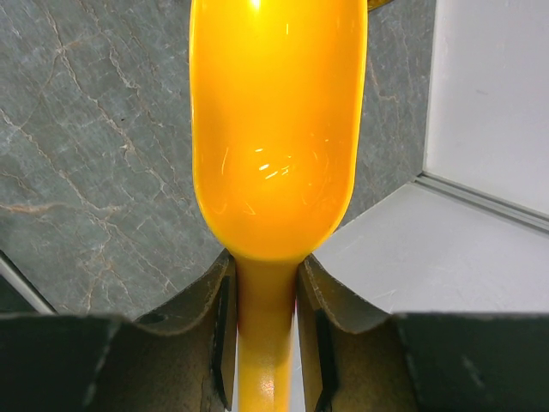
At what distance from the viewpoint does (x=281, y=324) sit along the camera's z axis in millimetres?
129

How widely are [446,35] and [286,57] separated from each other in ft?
2.105

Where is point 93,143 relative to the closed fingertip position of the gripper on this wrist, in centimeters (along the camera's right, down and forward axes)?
(-18.3, -8.6, 19.3)

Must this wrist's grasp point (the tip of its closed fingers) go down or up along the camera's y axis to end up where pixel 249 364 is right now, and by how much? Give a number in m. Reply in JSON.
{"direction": "down", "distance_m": 0.043}

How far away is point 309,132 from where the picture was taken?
107mm

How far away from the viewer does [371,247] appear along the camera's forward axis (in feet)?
2.154

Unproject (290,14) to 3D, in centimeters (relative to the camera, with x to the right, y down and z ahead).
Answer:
(0.5, -5.5, 9.5)

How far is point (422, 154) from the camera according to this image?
716mm

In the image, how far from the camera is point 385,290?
0.573m

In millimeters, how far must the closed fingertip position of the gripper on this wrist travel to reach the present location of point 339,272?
498

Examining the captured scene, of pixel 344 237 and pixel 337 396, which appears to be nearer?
pixel 337 396

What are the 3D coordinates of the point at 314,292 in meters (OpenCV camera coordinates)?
(0.012, 0.024, 0.094)

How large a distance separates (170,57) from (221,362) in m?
0.345

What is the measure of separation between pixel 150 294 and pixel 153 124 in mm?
230

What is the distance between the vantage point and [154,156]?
15.18 inches

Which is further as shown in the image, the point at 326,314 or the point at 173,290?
the point at 173,290

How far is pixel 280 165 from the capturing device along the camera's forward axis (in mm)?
109

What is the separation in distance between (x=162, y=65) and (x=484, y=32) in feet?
1.721

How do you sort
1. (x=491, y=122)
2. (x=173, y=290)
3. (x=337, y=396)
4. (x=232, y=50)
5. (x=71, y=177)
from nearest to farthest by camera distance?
1. (x=337, y=396)
2. (x=232, y=50)
3. (x=71, y=177)
4. (x=173, y=290)
5. (x=491, y=122)

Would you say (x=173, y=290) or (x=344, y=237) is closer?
(x=173, y=290)

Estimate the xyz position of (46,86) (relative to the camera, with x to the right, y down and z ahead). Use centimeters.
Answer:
(-20.6, -11.0, 30.2)

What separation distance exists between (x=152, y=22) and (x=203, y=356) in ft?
1.165

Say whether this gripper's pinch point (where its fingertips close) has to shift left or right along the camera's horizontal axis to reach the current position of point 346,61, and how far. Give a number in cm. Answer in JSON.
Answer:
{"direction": "right", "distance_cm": 2.5}

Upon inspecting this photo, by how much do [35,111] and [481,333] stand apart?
375 mm

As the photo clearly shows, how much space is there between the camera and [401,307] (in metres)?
0.542

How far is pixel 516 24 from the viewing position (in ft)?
1.675

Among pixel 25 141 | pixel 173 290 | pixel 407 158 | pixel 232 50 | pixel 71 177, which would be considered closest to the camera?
pixel 232 50
